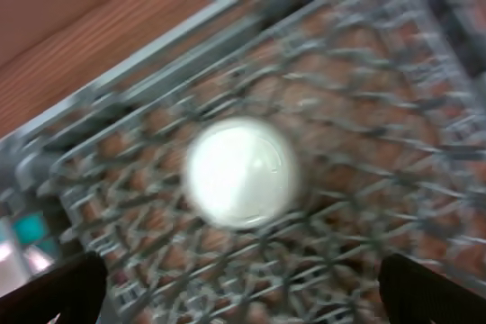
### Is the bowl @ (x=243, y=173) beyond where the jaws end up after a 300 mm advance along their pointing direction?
nope

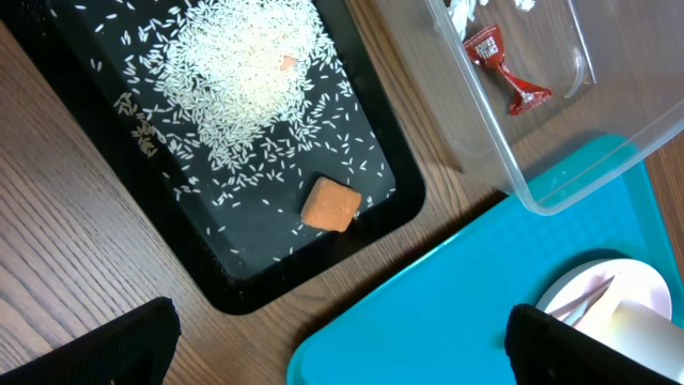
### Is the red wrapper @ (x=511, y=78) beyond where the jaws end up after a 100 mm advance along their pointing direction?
yep

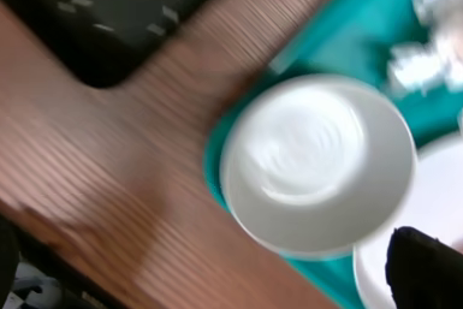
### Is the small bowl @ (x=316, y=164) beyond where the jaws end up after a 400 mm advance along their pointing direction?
nope

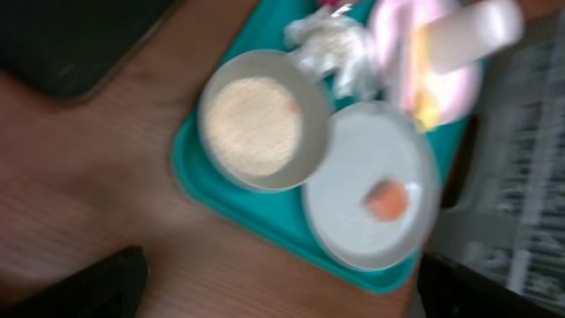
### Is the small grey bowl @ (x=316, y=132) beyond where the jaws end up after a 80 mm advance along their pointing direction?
yep

